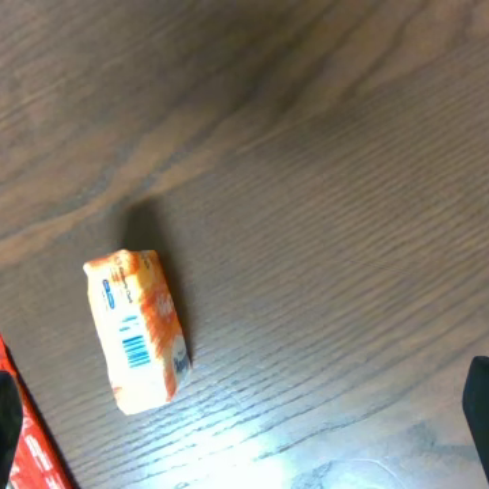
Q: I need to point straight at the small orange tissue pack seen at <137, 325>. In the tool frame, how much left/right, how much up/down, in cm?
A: left 4.4 and down 4.8
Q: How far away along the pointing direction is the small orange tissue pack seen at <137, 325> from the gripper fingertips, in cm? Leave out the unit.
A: 9.7
